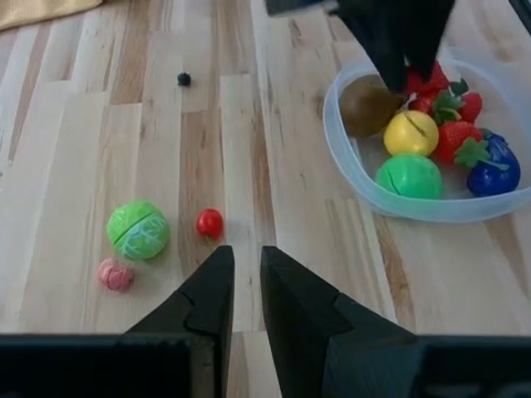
(1) Under 15 cm from my fingertips to the small red ball at (209, 222)? (yes/no)
Solution: No.
(2) Tell me the gap between the fingertips and the brown kiwi at (372, 102). (in centimetres) Tell me briefly.
Solution: My estimate: 26.2 cm.
(3) How far ahead of your fingertips is the green round vegetable at (136, 230), counting only the way the gripper faces in centimetres? Tell me briefly.
Solution: 15.8 cm.
(4) To get my fingers lined up with the green round vegetable at (136, 230), which way and how far do I move sideways in centimetres? Answer in a sentence.
Solution: That's 7.6 cm left.
